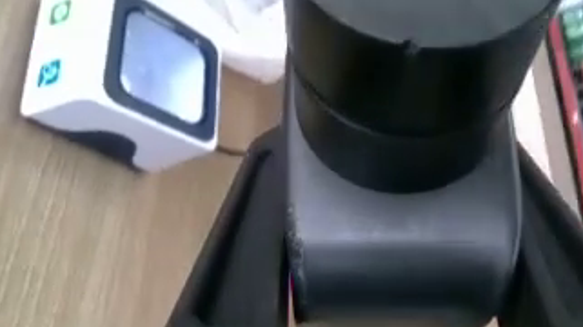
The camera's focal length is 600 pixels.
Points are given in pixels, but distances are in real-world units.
what is distance between the spot at pixel (66, 300) and the spot at pixel (471, 309)
Use a full sentence. Answer: The vector from the spot at pixel (66, 300) to the spot at pixel (471, 309) has a length of 332 mm.
Depth reading at the spot at pixel (231, 280)? Use a full sentence. Answer: The picture puts the spot at pixel (231, 280) at a depth of 87 mm.
What distance separates the spot at pixel (71, 128) from the camera? Use a full sentence. Answer: From the lens, the spot at pixel (71, 128) is about 381 mm away.
I want to know how far the spot at pixel (31, 111) is from the camera. Use a full sentence. Answer: In this image, the depth of the spot at pixel (31, 111) is roughly 361 mm.
